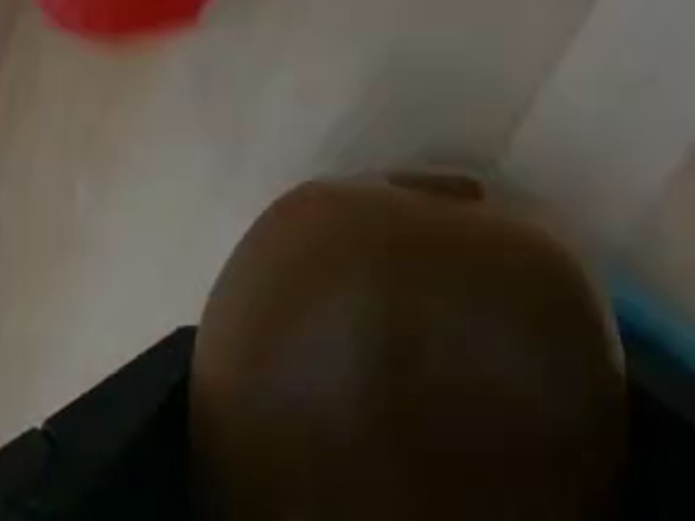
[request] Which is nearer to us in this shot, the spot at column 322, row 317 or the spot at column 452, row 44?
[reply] The spot at column 322, row 317
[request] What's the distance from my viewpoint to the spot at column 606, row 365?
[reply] 8.2 cm
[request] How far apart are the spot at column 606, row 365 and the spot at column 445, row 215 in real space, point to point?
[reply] 2.3 cm
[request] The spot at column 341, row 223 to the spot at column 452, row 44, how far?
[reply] 13.5 cm
